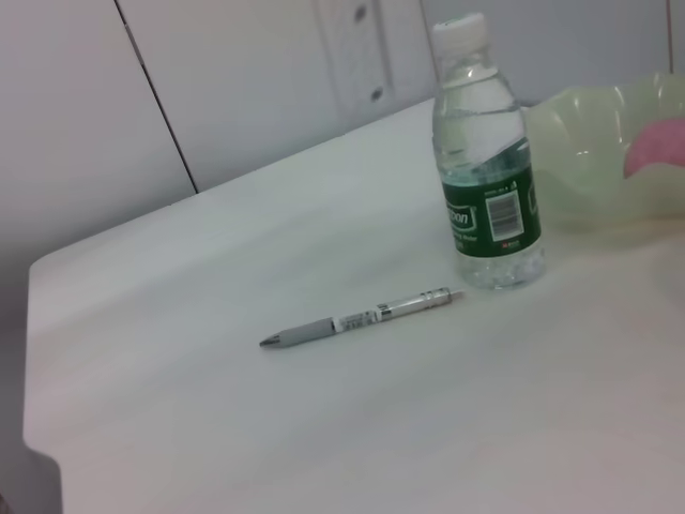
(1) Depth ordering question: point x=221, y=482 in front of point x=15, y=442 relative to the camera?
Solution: Yes
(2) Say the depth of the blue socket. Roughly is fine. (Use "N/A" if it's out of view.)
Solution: N/A
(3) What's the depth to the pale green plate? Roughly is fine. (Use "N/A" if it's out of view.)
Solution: 59 centimeters
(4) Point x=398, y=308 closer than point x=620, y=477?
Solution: No
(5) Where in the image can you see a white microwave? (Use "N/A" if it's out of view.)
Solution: N/A
